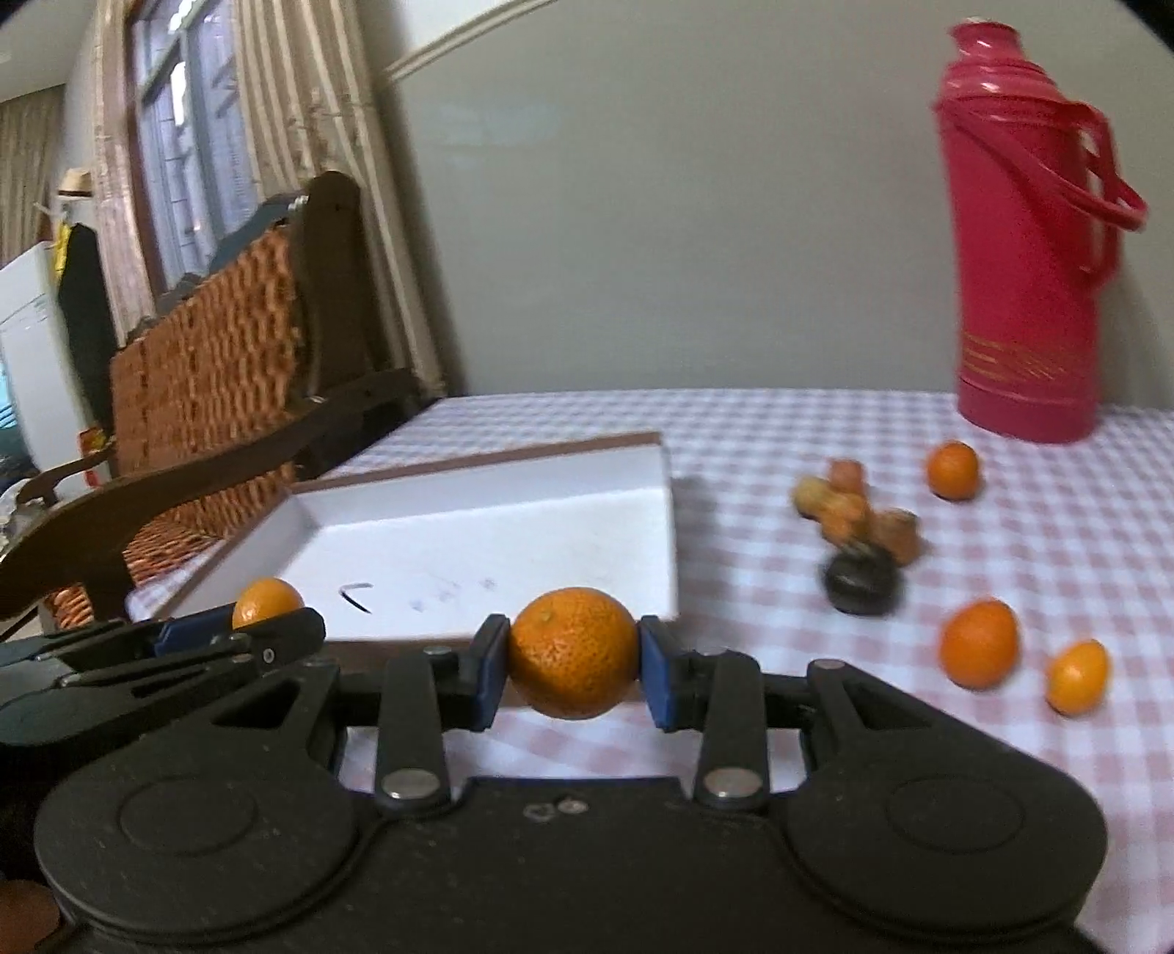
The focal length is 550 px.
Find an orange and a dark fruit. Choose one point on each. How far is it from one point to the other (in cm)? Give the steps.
Orange: pixel (572, 643), depth ≈ 12.3 cm
Dark fruit: pixel (862, 577), depth ≈ 23.1 cm
Difference across the image ≈ 13.7 cm
Depth difference = 23.1 - 12.3 = 10.8 cm
Total distance = sqrt(difference across the image^2 + depth difference^2) = sqrt(13.7^2 + 10.8^2) = 17.4 cm
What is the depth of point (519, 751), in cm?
21.2
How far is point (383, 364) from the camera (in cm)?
80.7
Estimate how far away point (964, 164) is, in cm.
29.3
